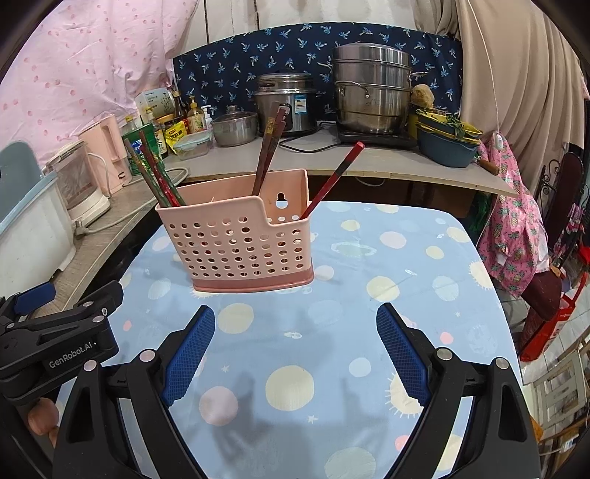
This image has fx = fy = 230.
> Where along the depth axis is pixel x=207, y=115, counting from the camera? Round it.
36 in
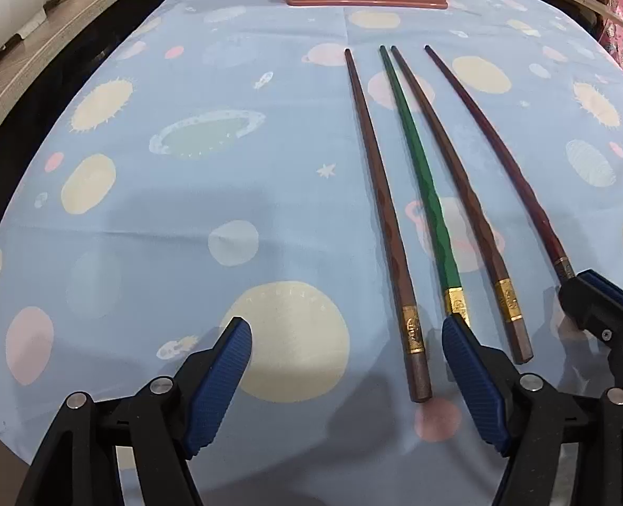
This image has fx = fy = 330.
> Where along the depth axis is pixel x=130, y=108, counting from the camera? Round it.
8 in
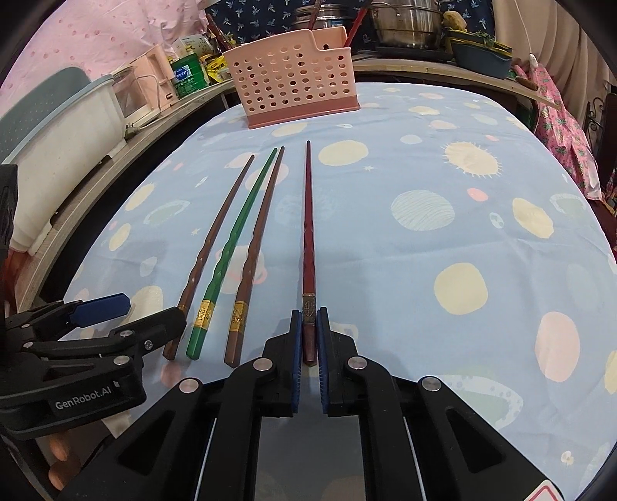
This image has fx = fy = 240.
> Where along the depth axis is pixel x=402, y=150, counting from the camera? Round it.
8 in
